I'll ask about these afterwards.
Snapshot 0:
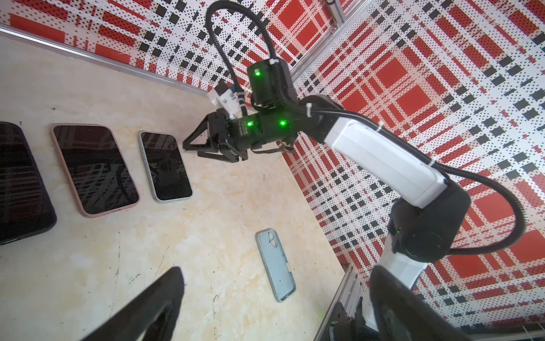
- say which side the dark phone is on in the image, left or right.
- left
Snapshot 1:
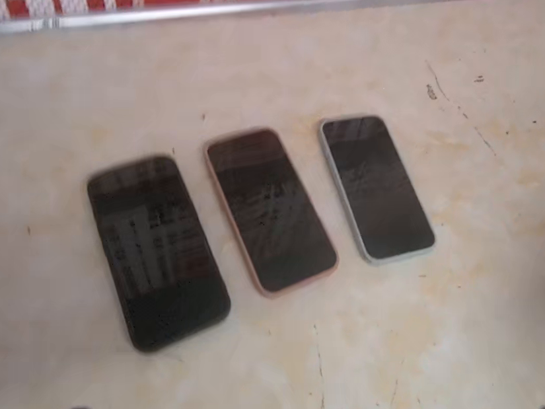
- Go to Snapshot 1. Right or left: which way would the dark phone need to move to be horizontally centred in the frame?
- left
